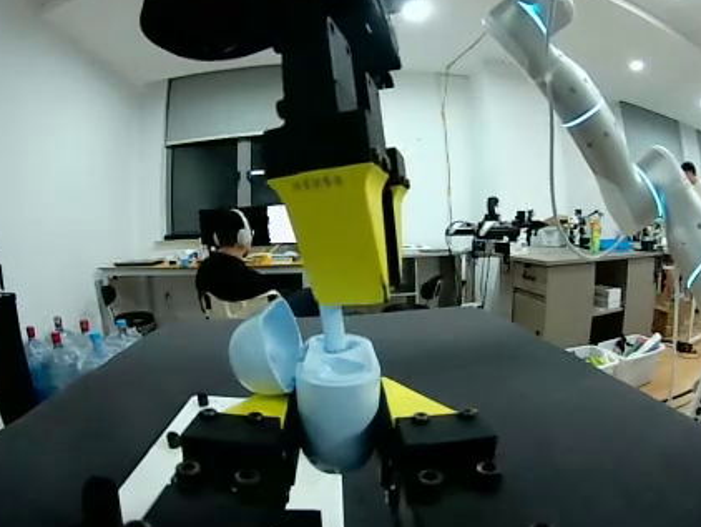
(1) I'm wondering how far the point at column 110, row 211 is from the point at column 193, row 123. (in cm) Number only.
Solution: 112
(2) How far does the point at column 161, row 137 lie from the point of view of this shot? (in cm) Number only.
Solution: 277
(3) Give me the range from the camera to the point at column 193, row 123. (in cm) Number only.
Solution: 282
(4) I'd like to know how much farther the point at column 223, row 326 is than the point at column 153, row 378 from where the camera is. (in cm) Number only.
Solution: 26
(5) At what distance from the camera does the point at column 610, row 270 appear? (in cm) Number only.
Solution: 163
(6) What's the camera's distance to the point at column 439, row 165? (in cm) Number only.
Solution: 289
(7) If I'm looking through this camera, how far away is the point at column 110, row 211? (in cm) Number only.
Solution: 235
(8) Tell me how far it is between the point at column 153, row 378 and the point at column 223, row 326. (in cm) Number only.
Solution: 26
